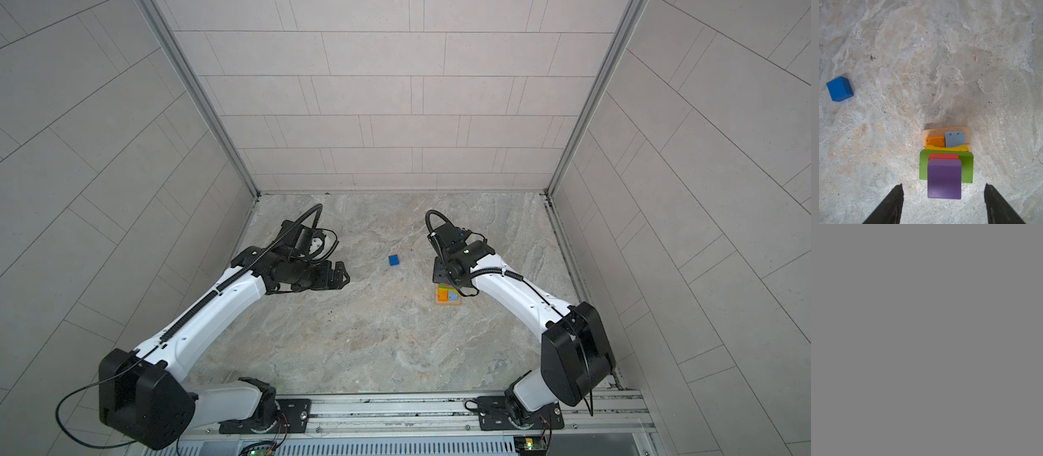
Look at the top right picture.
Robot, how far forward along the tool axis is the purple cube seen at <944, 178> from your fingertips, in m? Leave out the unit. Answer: 0.019
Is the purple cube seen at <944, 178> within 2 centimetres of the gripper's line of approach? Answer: yes
